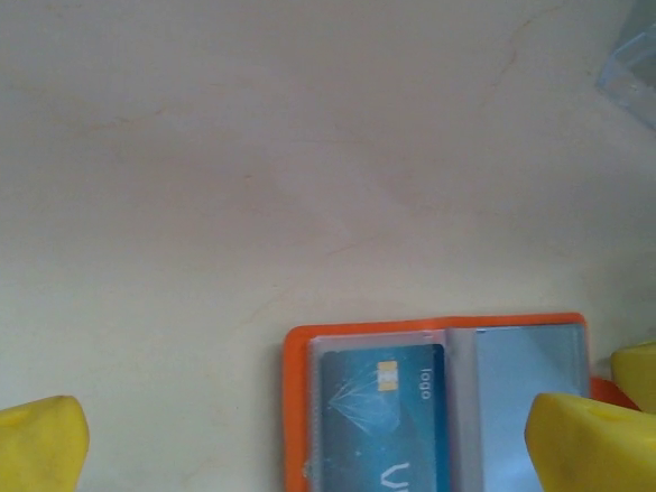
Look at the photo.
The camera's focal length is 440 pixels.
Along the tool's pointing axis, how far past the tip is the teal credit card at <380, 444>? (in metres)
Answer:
0.046
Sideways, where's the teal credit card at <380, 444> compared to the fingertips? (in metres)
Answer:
0.029 right
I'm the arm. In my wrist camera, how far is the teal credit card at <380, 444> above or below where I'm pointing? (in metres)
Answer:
0.061 down
